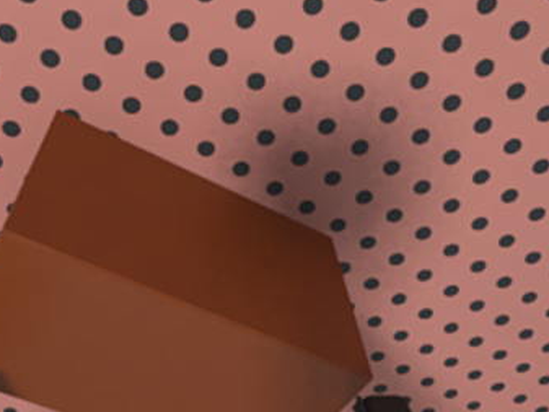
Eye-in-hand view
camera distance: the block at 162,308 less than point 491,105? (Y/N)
Y

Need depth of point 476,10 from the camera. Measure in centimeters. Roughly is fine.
Along the camera's viewing axis, point 476,10 is 16 cm out.

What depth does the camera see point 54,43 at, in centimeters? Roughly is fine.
Along the camera's viewing axis, point 54,43 is 15 cm out.

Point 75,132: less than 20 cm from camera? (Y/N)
Y

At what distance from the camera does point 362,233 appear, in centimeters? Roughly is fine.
The z-distance from the camera to point 362,233 is 19 cm.

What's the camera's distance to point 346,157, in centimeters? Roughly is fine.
Looking through the camera, point 346,157 is about 18 cm away.

